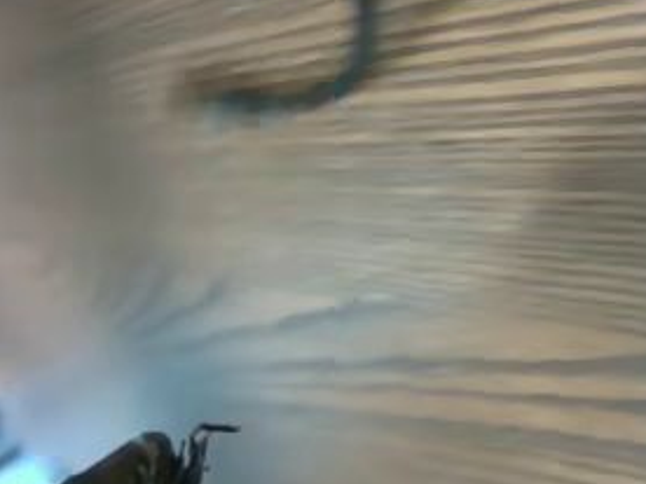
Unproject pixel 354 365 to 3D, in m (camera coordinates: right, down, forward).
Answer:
(0.011, 0.039, 0.242)

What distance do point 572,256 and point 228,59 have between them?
0.11 meters

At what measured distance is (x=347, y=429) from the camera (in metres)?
0.27

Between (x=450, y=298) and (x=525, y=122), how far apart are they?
60 mm

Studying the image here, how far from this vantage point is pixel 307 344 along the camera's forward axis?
25.9 centimetres

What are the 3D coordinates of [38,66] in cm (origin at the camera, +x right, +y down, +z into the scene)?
(-10.4, -6.6, 30.8)

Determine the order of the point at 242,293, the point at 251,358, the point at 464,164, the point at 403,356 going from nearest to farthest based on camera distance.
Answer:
the point at 464,164
the point at 403,356
the point at 242,293
the point at 251,358

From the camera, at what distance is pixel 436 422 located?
0.22 meters

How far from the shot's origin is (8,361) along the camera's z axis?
0.67 meters

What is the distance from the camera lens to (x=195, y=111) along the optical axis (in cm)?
23.6

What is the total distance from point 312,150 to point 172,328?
0.553 ft

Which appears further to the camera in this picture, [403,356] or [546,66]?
[403,356]

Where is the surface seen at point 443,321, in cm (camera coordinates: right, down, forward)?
(3.1, 2.0, 19.4)

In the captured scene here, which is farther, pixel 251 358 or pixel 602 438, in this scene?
pixel 251 358

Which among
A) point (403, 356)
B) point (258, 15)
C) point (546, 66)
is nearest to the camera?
point (546, 66)

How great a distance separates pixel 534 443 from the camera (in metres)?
0.19

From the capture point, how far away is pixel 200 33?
0.697ft

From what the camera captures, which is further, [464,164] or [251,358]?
[251,358]

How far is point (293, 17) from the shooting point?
0.586ft

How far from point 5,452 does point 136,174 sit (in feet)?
2.30

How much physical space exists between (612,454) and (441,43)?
103 mm

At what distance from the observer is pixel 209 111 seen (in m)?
0.23

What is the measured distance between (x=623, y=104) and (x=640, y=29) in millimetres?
14
